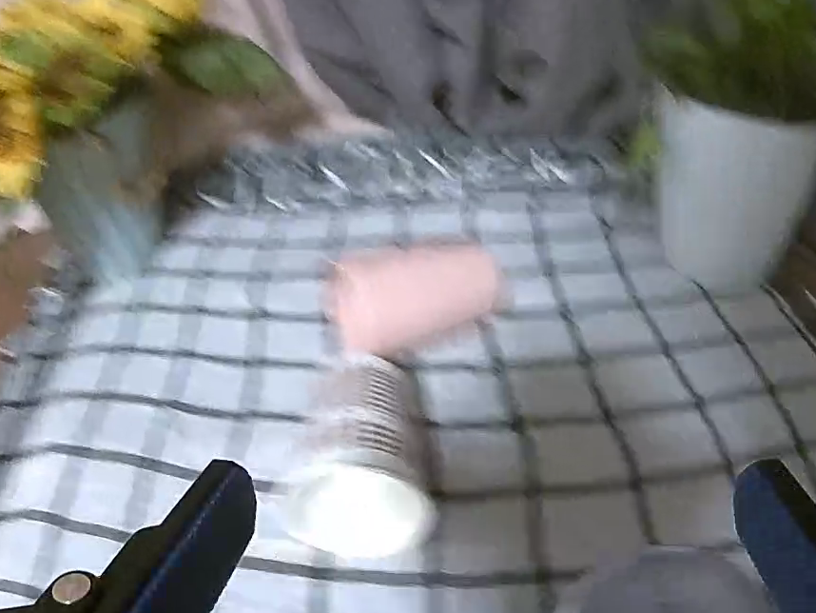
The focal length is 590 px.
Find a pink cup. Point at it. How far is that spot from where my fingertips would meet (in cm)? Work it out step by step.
Where the fingertips would meet: pixel (492, 452), depth ≈ 13.1 cm
Pink cup: pixel (393, 300), depth ≈ 36.2 cm
Forward = object depth - fingertip depth = 36.2 - 13.1 = 23.1 cm
Right of the fingertips ≈ -6.3 cm
Down from the fingertips ≈ -3.5 cm
Straight-line distance = √(forward² + right² + down²) = √(23.1² + (-6.3)² + (-3.5)²) = 24.2 cm
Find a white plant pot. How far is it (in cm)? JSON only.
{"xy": [736, 179], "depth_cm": 39.6}
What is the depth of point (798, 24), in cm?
32.3
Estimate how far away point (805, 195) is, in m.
0.419
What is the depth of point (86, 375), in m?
0.370
